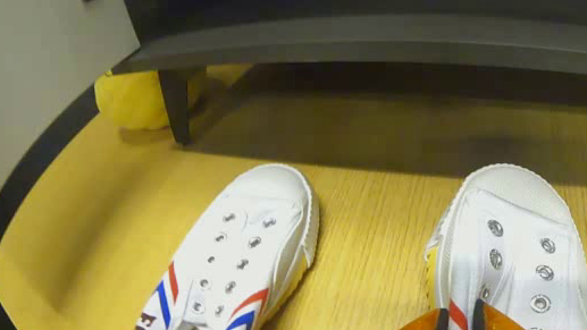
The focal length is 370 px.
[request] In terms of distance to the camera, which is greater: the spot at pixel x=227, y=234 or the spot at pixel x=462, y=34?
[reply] spot at pixel x=227, y=234
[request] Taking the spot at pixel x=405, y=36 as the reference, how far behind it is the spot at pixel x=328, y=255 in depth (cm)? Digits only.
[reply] 4.9
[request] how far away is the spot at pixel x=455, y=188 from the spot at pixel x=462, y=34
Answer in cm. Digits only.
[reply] 12.2
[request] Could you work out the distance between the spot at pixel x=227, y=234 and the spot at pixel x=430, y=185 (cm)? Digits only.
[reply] 14.1
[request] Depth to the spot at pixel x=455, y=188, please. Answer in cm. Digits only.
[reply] 22.9
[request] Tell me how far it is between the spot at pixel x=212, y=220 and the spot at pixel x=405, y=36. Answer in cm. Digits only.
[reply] 16.5
